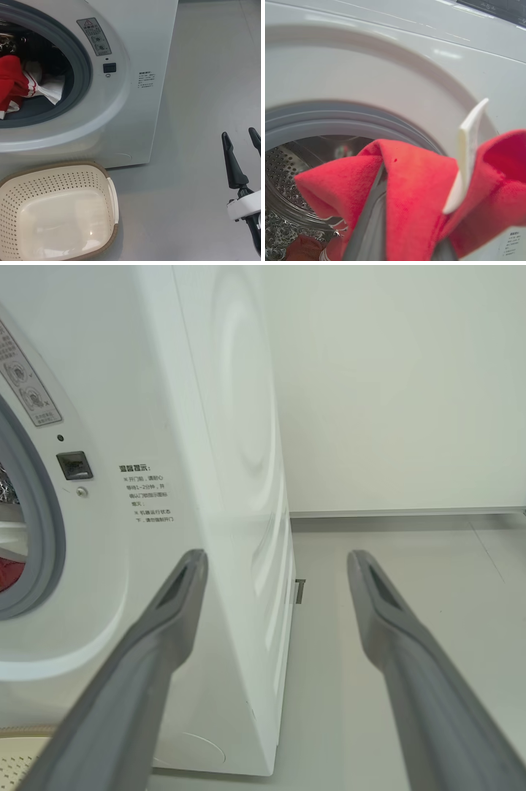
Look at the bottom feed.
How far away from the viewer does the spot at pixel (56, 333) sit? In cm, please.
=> The camera is 20 cm from the spot at pixel (56, 333).
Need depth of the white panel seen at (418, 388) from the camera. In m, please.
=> The depth is 0.77 m.
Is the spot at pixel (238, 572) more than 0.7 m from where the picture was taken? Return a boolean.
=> false
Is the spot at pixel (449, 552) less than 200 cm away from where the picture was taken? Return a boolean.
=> true
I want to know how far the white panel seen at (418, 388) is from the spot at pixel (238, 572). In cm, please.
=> That's roughly 65 cm.
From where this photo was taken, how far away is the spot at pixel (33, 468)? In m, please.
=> The depth is 0.27 m.
